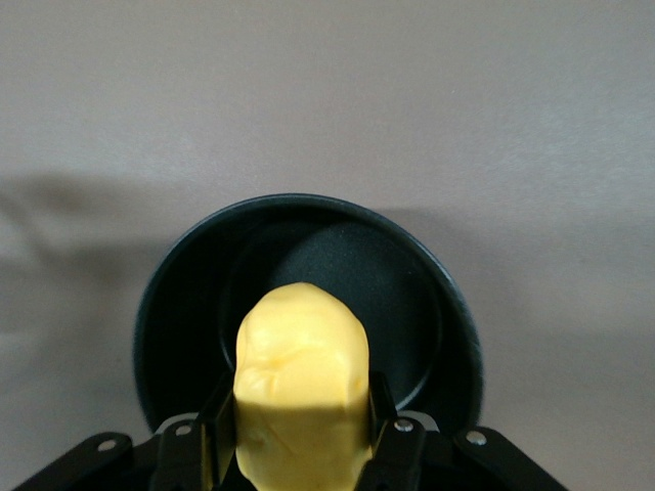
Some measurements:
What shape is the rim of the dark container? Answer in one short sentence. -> The rim is round.
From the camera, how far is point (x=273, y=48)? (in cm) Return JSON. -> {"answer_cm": 25.8}
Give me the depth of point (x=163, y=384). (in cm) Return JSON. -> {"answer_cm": 21.4}
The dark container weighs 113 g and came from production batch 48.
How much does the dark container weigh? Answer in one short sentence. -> It weighs 113 g.
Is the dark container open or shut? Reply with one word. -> Open
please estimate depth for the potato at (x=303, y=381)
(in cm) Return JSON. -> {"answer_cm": 13.2}
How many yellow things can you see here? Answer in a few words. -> Just one.
